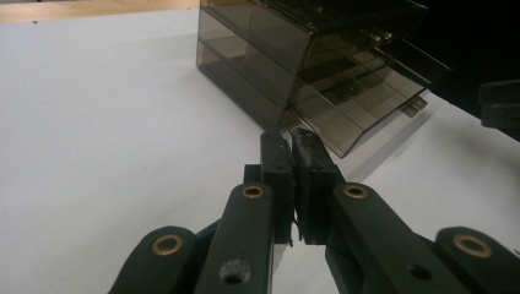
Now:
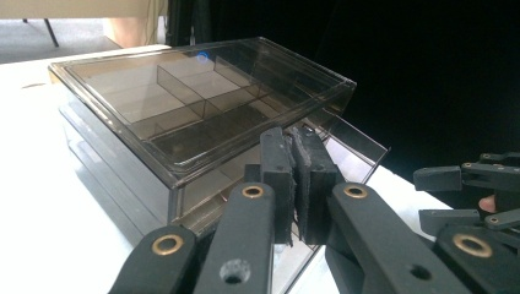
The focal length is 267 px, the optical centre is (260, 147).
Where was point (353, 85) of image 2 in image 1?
[425, 9]
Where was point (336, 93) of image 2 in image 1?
[411, 11]
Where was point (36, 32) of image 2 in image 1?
out of view
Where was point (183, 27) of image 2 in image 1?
out of view
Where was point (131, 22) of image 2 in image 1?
out of view
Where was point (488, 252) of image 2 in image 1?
on the gripper
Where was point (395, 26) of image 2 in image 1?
out of view
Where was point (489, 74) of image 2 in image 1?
out of view
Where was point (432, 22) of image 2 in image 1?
out of view
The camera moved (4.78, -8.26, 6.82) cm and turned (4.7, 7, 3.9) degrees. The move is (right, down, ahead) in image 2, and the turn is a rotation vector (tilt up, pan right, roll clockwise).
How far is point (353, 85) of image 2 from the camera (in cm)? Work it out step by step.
Same point in image 1: (425, 9)
Lens distortion: small
Without the rotation = (425, 9) rotated by (-4.7, -7, -3.9) degrees = (370, 34)
Shift in y = 34 - 85 = -51 px
Pixels from centre = 34 - 147 = -113 px
Depth = (focal length * move down - pixels from centre * move ahead) / shift = (267 * (-8.26) - (-113) * 6.82) / (-51) = (-2205.42 - (-770.66)) / (-51) = -1434.76 / (-51) = 28.1 cm
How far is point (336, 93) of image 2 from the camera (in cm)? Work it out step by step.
Same point in image 1: (411, 11)
Lens distortion: small
Without the rotation = (411, 11) rotated by (-4.7, -7, -3.9) degrees = (358, 36)
Shift in y = 36 - 93 = -57 px
Pixels from centre = 36 - 147 = -111 px
Depth = (focal length * move down - pixels from centre * move ahead) / shift = (267 * (-8.26) - (-111) * 6.82) / (-57) = (-2205.42 - (-757.02)) / (-57) = -1448.4 / (-57) = 25.4 cm
